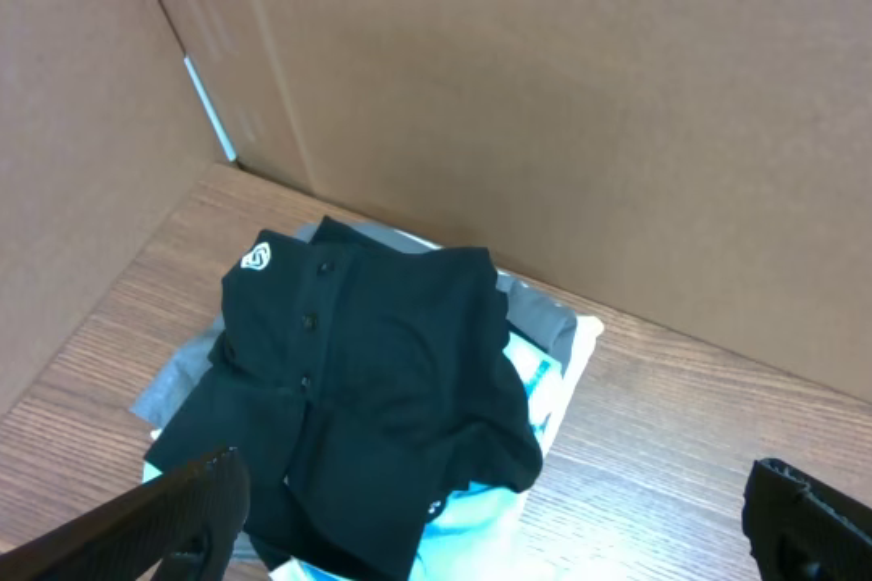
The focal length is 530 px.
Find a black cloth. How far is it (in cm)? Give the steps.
Position in the image: (359, 392)
Edge pixels: (207, 374), (534, 438)
Size in the image = √((534 − 207)² + (438 − 374)²) = 333 px
True size ≈ 22.4 cm
Depth = focal length × true size / size in the image = 530 × 22.4 / 333 = 35.7 cm
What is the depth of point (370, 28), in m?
0.354
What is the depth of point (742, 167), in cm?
34.5
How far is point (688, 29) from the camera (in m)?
0.280
